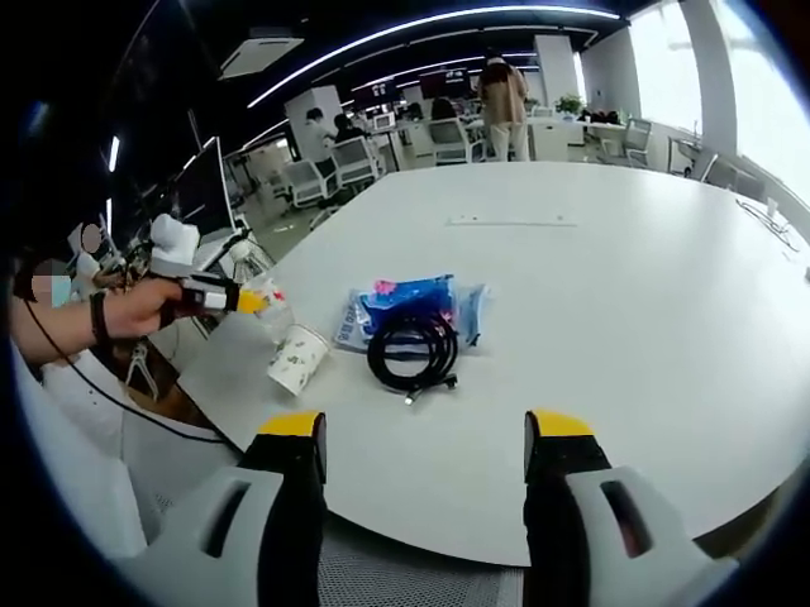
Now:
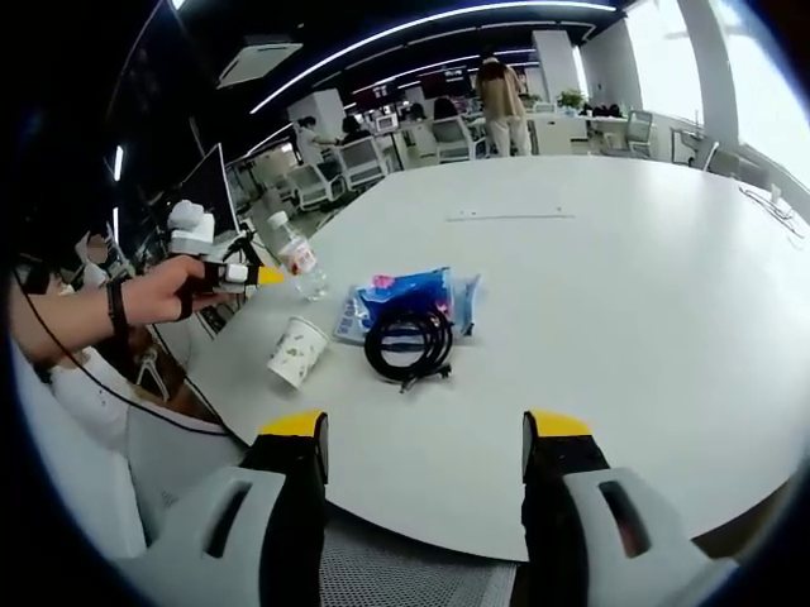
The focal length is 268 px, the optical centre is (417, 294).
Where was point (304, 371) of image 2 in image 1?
[304, 379]
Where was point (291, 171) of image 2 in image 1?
[286, 167]
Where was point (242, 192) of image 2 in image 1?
[236, 186]
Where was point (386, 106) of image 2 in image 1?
[383, 105]
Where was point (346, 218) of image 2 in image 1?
[343, 219]
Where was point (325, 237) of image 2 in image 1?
[321, 238]
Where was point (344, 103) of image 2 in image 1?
[342, 100]
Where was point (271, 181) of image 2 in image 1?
[265, 176]
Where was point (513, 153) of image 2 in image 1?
[510, 157]
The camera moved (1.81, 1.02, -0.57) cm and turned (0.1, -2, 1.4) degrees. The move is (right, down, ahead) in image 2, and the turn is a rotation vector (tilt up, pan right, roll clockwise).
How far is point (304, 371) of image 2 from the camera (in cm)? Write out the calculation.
Match in image 1: (304, 379)
Lens distortion: too large to triangulate
Depth by eye ≈ 31.5 cm
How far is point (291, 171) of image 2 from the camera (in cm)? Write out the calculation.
Match in image 1: (286, 167)
Lens distortion: too large to triangulate
Depth by eye ≈ 278.3 cm
